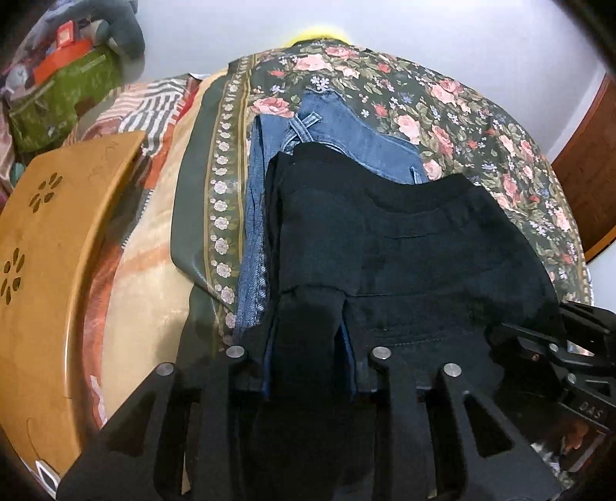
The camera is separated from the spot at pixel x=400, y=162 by 0.229 metres.
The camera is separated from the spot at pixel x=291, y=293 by 0.098 metres.
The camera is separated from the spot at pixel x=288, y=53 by 0.291 metres.
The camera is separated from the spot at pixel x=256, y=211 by 0.162 metres.
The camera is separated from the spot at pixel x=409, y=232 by 0.139 metres.
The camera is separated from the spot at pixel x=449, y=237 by 0.142 metres.
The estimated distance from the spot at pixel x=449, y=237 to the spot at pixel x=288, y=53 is 0.368 metres.
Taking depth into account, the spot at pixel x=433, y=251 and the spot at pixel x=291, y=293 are 0.096 metres apart.
